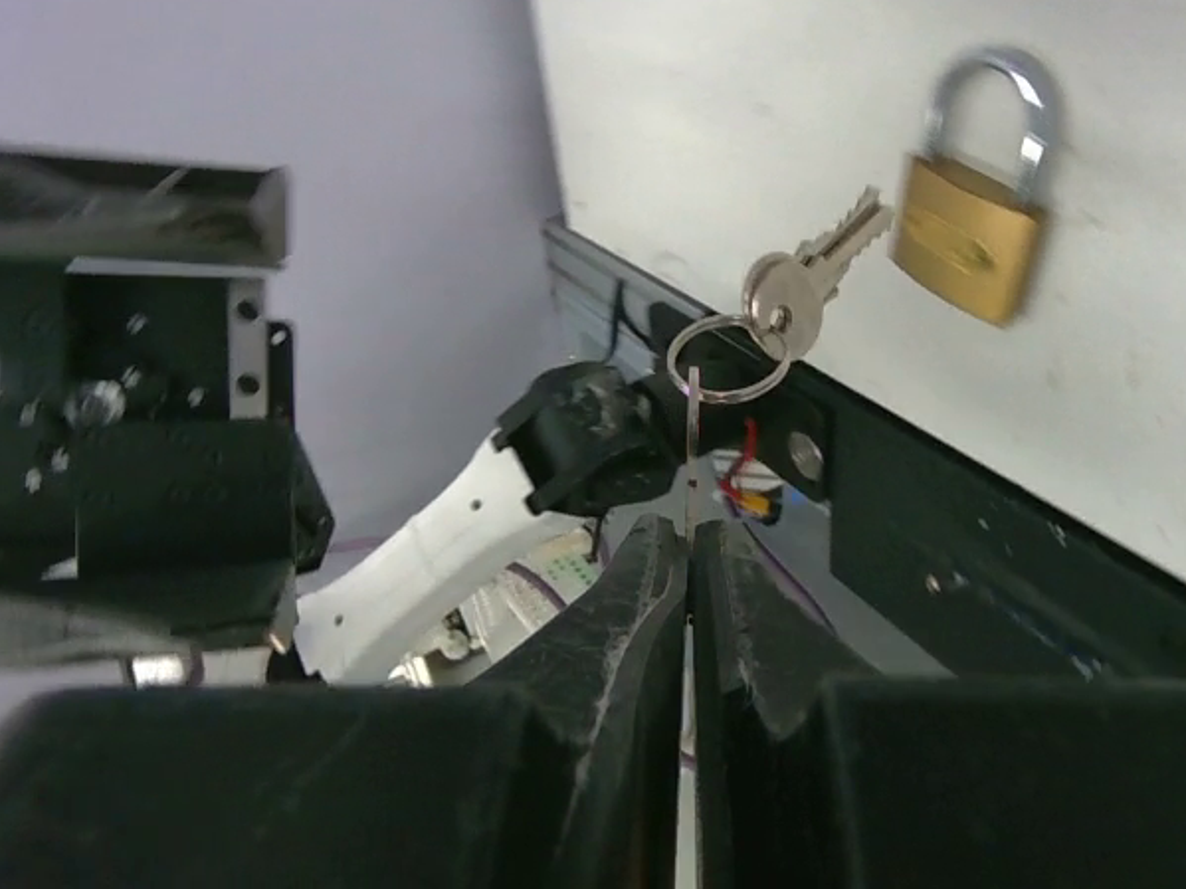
**Question:** 10 centimeters: is the brass padlock near [973, 220] wider than that?
**Answer:** no

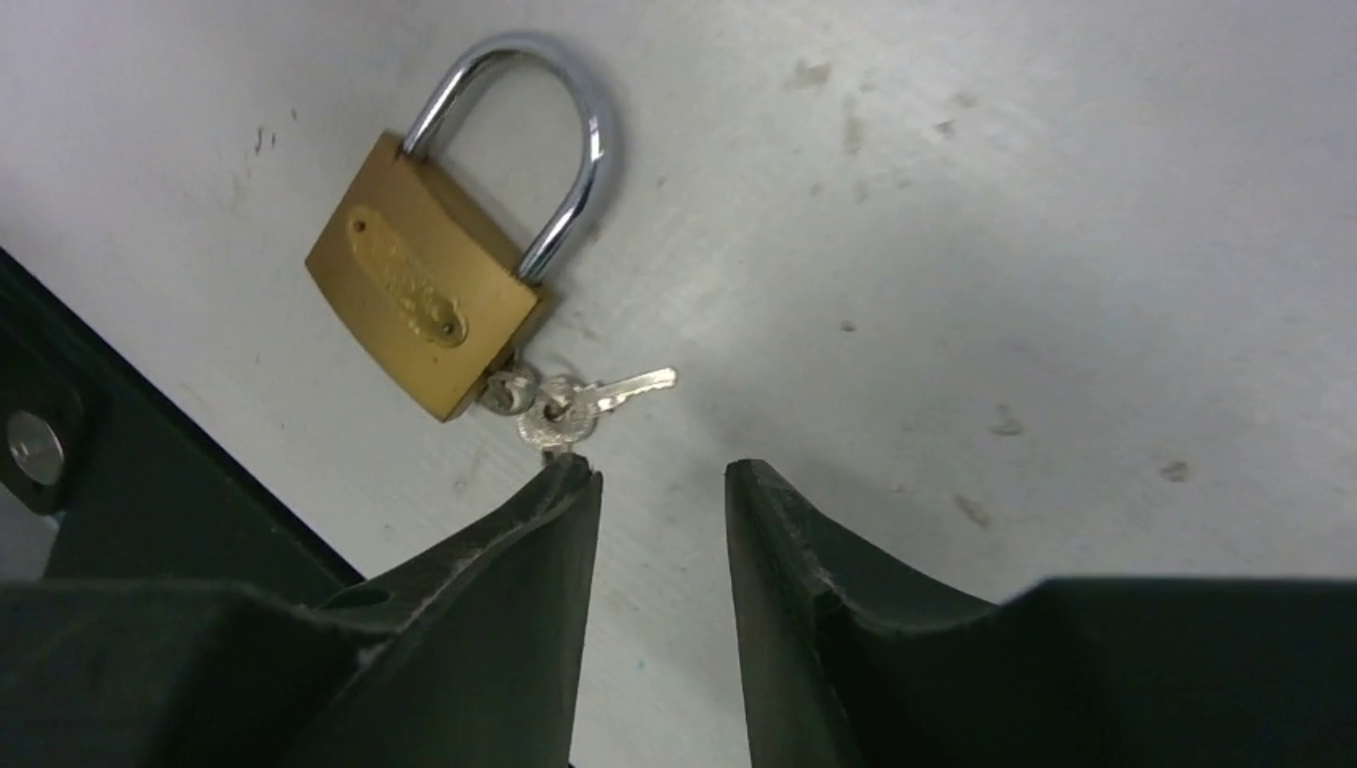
**Question:** 8.4 centimeters: is the padlock near [426, 279] wider than that?
**Answer:** no

